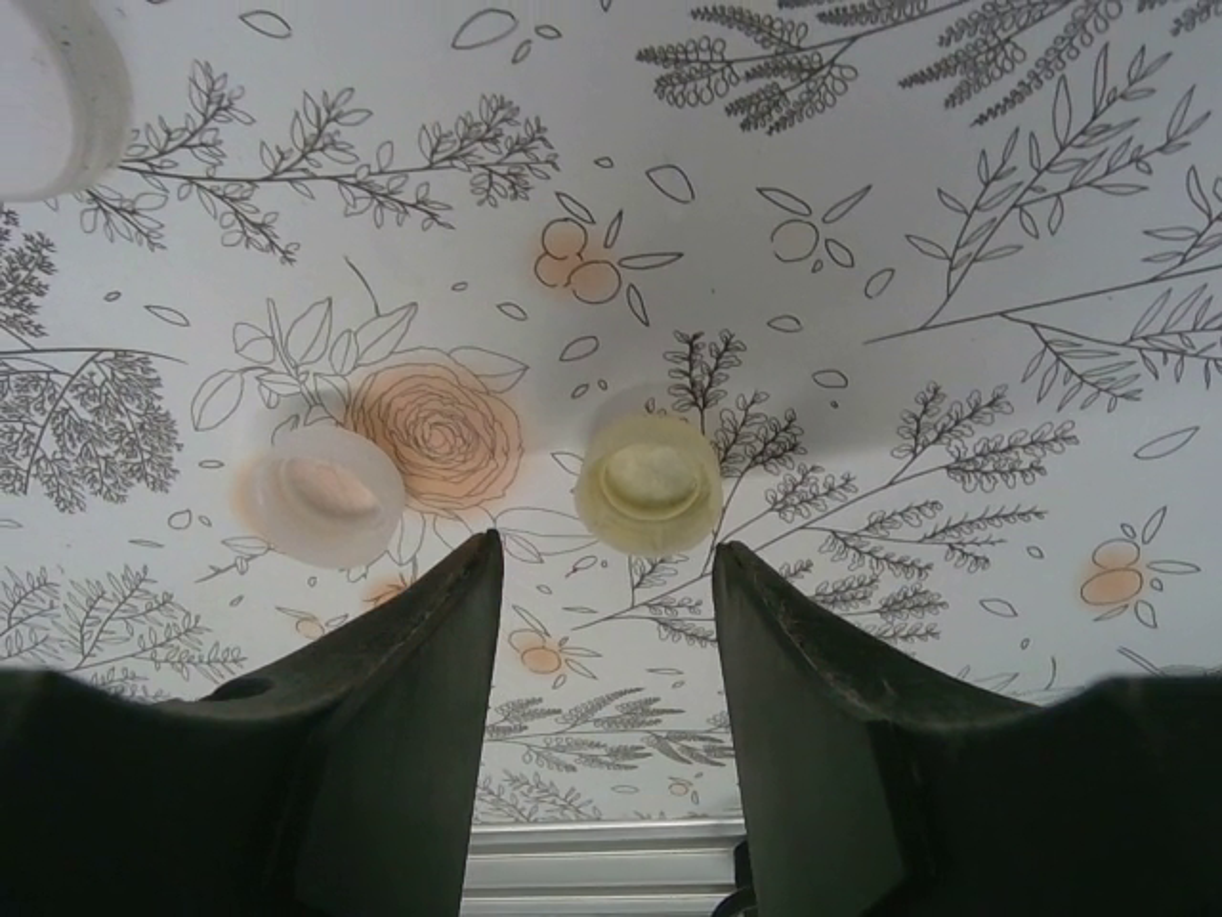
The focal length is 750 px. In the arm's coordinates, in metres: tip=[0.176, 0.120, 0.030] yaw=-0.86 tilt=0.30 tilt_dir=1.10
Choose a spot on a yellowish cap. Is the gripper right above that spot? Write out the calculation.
Yellowish cap: at (652, 482)
Going straight down, the gripper lands at: (616, 501)
Gap right in the image ~ 0.008 m
Gap up in the image ~ 0.003 m
Image right, in the arm's axes = (cos(yaw), sin(yaw)) = (cos(-0.86), sin(-0.86)) = (0.652, -0.758)
Image up, in the arm's axes = (-sin(yaw), cos(yaw)) = (0.758, 0.652)
Move = gap right * image right + gap up * image up = 0.008 * (0.652, -0.758) + 0.003 * (0.758, 0.652) = (0.007, -0.004) m
Target = tip + move = (0.176, 0.120) + (0.007, -0.004) = (0.183, 0.116) m
Length of the move = sqrt(0.007**2 + (-0.004)**2) = 0.008 m
Lined up (within 0.02 m)? 0.008 < 0.02, so yes
